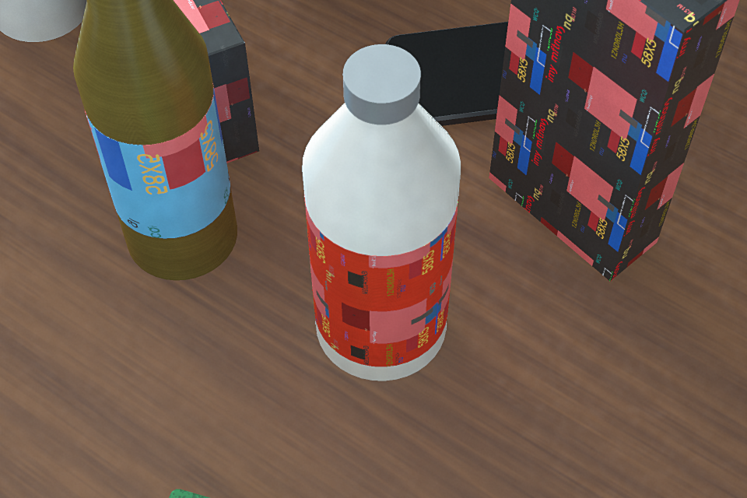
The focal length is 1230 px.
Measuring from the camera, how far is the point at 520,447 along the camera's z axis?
1.949ft

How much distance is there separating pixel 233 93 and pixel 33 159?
131 mm

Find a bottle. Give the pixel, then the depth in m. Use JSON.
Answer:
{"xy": [381, 220], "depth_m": 0.500}

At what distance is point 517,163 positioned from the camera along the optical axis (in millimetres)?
648

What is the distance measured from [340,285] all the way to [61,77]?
0.272 meters

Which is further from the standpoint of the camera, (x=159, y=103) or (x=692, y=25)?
(x=159, y=103)

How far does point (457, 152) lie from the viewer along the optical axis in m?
0.522

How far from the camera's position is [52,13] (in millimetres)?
727

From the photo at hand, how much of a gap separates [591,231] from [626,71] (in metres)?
0.120

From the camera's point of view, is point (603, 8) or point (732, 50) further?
point (732, 50)

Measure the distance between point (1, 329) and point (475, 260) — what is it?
249mm

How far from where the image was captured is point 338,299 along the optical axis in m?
0.560

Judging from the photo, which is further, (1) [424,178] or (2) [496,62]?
(2) [496,62]

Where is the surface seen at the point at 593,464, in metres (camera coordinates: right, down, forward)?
(0.106, 0.103, 0.589)

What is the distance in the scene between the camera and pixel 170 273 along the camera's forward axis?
0.642 m

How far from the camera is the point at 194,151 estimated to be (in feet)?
1.866

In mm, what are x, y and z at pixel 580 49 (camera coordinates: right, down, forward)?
(92, -89, 548)

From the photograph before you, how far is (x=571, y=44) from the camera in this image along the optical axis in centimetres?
55.1
